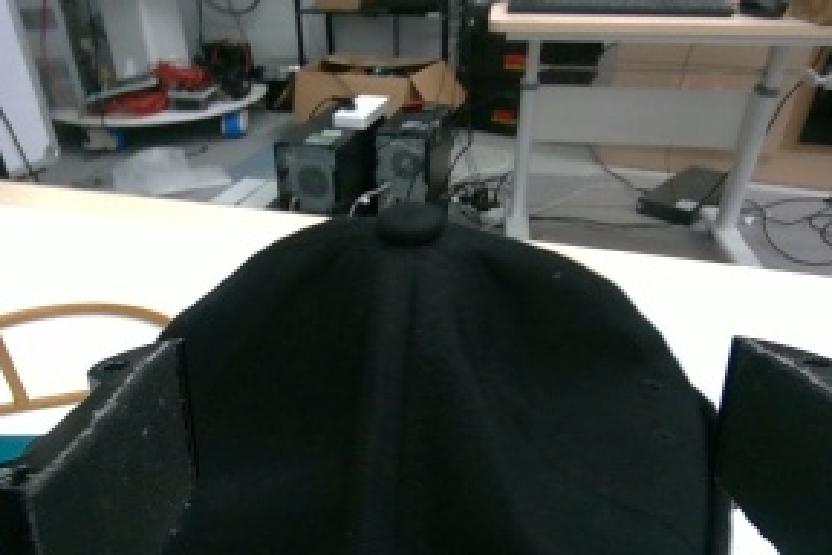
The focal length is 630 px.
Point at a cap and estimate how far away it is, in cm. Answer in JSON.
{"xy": [452, 527], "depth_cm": 12.9}
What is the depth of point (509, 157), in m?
2.572
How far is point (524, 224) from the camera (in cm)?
181.5
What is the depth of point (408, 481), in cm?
12.8
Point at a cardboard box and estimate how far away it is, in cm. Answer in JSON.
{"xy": [414, 79], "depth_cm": 243.8}
